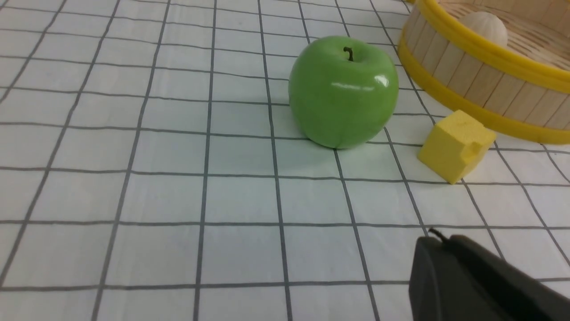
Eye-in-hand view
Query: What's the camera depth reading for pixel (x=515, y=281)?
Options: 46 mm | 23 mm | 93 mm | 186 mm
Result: 93 mm
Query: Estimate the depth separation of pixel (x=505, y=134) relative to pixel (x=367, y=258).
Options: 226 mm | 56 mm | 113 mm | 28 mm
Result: 113 mm
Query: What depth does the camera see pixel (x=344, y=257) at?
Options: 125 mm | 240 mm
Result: 240 mm
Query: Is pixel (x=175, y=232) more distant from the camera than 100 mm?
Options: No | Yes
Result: Yes
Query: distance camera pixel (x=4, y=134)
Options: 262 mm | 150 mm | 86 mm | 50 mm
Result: 262 mm
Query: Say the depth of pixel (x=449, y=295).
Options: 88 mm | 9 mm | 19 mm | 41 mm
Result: 88 mm
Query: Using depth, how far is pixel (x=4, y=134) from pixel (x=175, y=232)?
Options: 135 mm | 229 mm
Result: 135 mm
